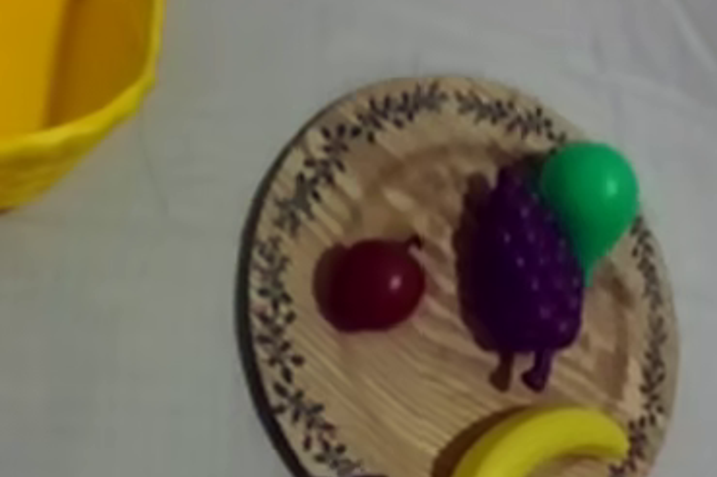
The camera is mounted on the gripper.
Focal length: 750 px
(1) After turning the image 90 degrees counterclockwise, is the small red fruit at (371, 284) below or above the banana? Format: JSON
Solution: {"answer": "below"}
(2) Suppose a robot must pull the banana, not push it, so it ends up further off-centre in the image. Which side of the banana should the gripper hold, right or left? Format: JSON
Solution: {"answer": "right"}
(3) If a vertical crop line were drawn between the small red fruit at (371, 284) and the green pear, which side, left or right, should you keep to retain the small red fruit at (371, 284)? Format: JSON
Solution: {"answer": "left"}
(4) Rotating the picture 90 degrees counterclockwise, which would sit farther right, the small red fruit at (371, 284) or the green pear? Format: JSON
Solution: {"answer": "the small red fruit"}
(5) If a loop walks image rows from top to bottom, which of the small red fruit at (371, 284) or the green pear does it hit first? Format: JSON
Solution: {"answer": "the green pear"}
